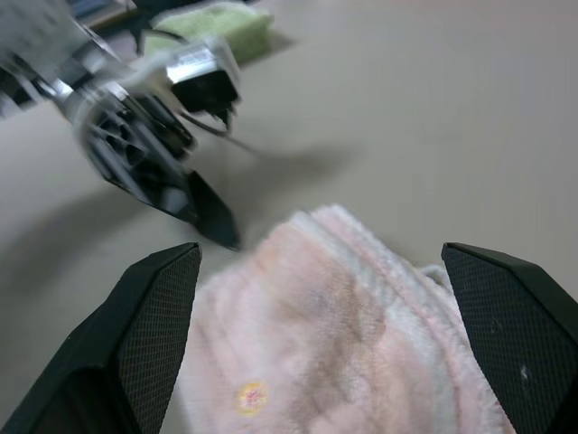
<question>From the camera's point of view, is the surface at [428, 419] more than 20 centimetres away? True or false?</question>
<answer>False</answer>
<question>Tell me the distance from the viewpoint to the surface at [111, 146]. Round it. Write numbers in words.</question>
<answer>Twenty-two centimetres</answer>
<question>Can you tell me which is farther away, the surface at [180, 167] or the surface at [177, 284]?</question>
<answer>The surface at [180, 167]</answer>
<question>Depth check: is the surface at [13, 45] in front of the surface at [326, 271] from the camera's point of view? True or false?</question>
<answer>False</answer>
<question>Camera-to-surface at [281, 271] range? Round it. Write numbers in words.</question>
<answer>Twenty-one centimetres</answer>
